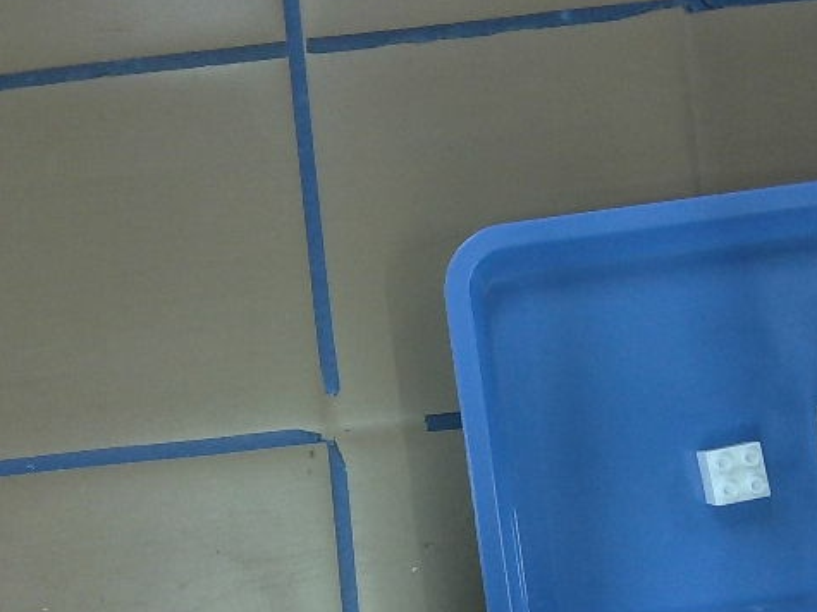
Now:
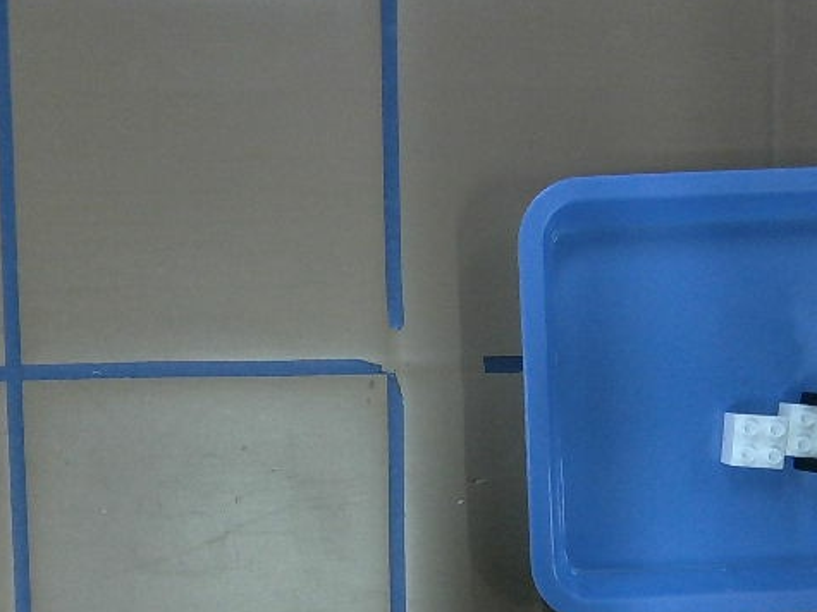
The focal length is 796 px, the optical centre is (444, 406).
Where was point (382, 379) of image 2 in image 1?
[322, 447]
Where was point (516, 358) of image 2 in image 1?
[457, 413]
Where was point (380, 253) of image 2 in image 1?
[310, 319]
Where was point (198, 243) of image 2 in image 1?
[126, 326]
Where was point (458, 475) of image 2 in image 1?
[409, 541]
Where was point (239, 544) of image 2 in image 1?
out of view
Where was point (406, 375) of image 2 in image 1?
[347, 441]
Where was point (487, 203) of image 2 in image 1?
[414, 259]
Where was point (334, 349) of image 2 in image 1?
[271, 421]
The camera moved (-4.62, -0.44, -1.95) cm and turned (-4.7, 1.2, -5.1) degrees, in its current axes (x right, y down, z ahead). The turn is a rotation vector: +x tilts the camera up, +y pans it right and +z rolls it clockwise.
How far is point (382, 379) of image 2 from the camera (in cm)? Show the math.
Same point in image 1: (322, 447)
Lens distortion: small
Corrected for the turn = (322, 447) rotated by (4.7, -1.2, 5.1) degrees = (305, 370)
Disparity in x = 305 - 382 = -77 px
Pixels from centre = 305 - 444 = -139 px
Depth = (focal length * move right - pixels from centre * move ahead) / disparity = (796 * (-4.62) - (-139) * (-1.95)) / (-77) = (-3677.52 - 271.05) / (-77) = -3948.57 / (-77) = 51.3 cm
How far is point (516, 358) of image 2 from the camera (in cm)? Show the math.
Same point in image 1: (457, 413)
Lens distortion: small
Corrected for the turn = (457, 413) rotated by (4.7, -1.2, 5.1) degrees = (443, 348)
Disparity in x = 443 - 516 = -73 px
Pixels from centre = 443 - 444 = -1 px
Depth = (focal length * move right - pixels from centre * move ahead) / disparity = (796 * (-4.62) - (-1) * (-1.95)) / (-73) = (-3677.52 - 1.95) / (-73) = -3679.47 / (-73) = 50.4 cm
